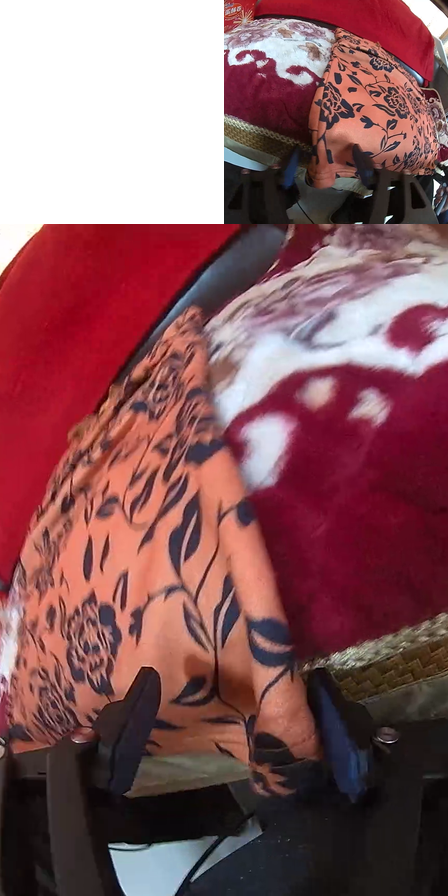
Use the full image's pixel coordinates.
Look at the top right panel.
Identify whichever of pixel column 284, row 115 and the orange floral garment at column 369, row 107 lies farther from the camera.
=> I think the orange floral garment at column 369, row 107.
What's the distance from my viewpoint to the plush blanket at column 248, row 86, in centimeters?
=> 8.5 centimeters or so.
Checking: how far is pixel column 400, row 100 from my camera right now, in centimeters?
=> 18.2 centimeters from the camera.
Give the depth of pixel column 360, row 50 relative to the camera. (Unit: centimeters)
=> Pixel column 360, row 50 sits about 21.8 centimeters away.
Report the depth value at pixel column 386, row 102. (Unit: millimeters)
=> Roughly 167 millimeters from the viewpoint.
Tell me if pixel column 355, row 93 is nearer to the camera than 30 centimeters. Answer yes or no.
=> yes
